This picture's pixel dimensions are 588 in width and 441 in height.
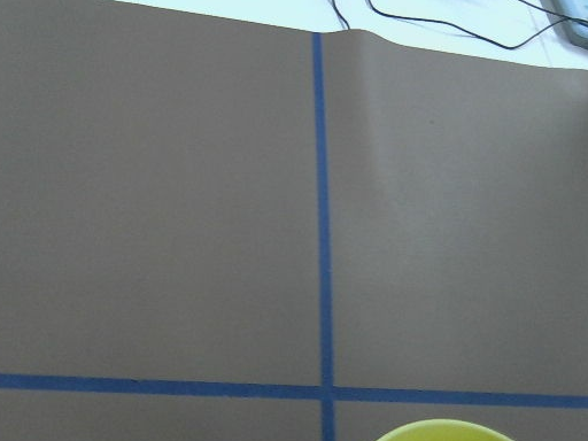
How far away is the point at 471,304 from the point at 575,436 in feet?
0.407

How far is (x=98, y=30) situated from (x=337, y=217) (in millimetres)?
301

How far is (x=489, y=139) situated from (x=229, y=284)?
1.065ft

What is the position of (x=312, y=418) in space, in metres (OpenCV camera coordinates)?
(0.013, 0.139, 0.369)

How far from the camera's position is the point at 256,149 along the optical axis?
490 millimetres

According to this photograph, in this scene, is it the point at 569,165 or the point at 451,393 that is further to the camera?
the point at 569,165

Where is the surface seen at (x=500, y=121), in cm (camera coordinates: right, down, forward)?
(22.3, -10.7, 58.0)

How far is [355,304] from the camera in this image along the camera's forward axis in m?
0.424

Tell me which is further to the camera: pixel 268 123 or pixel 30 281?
pixel 268 123

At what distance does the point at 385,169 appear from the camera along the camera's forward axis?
50.8 centimetres

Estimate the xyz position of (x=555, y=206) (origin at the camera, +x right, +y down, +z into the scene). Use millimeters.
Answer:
(258, -14, 528)

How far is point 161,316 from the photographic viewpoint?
0.387 m

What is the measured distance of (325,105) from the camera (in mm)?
539

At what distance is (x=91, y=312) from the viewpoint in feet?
1.239

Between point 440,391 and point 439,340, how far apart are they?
41mm

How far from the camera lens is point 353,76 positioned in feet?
1.869

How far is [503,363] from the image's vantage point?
421mm

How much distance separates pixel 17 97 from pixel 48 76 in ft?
0.116

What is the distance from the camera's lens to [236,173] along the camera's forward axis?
470 mm

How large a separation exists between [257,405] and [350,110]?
0.307 meters

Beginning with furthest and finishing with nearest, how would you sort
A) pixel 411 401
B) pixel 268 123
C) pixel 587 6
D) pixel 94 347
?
pixel 587 6 → pixel 268 123 → pixel 411 401 → pixel 94 347

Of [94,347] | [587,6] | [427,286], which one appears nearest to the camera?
[94,347]
